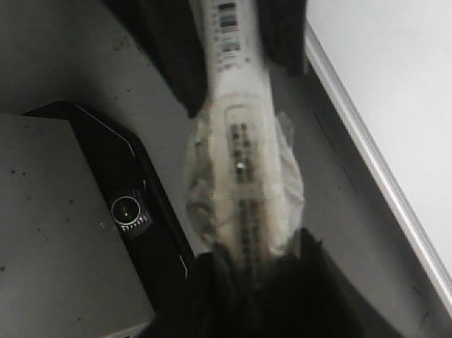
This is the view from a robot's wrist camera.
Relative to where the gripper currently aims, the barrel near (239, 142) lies 1 cm left and 3 cm up.
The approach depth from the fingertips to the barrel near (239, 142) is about 1 cm.
